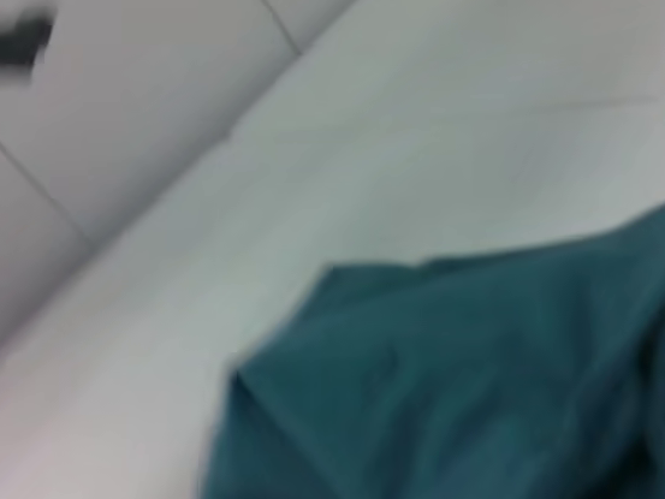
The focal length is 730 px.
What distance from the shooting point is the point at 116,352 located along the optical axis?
0.682 metres

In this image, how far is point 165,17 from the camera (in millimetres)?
983

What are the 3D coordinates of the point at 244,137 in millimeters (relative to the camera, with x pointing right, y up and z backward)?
(-112, 143, -936)

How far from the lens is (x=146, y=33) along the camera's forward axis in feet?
3.190

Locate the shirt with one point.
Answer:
[473,401]

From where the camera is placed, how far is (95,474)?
21.65 inches

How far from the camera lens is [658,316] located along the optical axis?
325 mm

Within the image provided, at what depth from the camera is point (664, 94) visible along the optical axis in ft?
1.598

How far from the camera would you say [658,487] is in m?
0.272

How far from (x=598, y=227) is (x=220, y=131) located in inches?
27.88

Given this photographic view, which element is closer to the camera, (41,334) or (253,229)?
(253,229)

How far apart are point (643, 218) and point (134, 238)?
2.099 feet

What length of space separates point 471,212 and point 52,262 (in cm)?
62.9

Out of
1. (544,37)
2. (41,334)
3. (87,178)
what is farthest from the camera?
(87,178)

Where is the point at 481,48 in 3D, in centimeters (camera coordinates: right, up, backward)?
(14.7, 19.8, -71.8)

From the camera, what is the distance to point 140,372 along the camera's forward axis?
628mm

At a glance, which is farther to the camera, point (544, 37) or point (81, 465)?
point (544, 37)

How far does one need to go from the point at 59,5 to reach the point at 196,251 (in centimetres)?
39.2
